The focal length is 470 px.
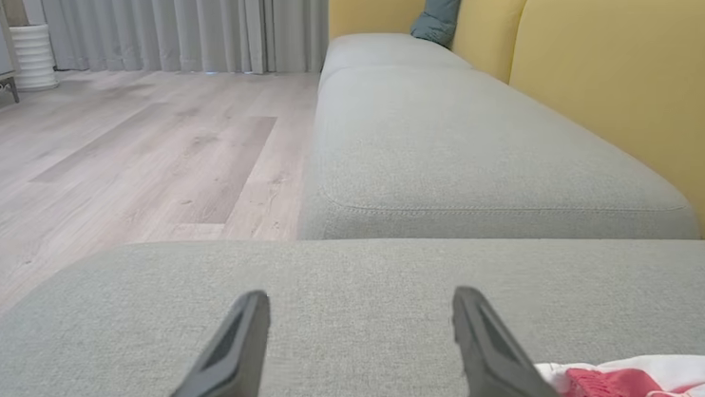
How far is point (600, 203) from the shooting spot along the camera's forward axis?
2.048 feet

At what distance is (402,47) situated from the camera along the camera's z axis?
2067mm

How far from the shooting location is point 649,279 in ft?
1.201

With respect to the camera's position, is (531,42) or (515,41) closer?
(531,42)

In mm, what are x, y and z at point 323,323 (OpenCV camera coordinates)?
(-20, 86, 314)

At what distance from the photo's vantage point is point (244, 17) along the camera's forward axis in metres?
3.566

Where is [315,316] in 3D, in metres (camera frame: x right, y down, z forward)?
(-0.026, 0.084, 0.321)

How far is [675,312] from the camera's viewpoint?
1.046ft

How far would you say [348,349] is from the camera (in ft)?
0.945

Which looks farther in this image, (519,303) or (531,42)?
(531,42)

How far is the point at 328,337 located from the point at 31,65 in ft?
11.060

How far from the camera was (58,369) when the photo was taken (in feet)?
0.925

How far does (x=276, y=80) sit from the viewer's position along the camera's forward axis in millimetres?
3422

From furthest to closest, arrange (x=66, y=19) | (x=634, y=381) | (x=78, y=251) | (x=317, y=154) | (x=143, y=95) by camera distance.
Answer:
(x=66, y=19) > (x=143, y=95) > (x=78, y=251) > (x=317, y=154) > (x=634, y=381)

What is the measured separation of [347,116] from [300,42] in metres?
2.911

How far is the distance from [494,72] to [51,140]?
1830 mm

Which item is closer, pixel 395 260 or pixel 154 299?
pixel 154 299

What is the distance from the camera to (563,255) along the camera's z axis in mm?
420

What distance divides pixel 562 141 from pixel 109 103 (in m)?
2.562

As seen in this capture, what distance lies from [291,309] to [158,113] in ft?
7.891

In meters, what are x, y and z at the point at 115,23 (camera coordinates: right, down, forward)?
(-1.739, -1.279, 3.583)

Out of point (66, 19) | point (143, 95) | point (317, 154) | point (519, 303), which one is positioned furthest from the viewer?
point (66, 19)

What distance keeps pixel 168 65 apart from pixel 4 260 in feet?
9.466
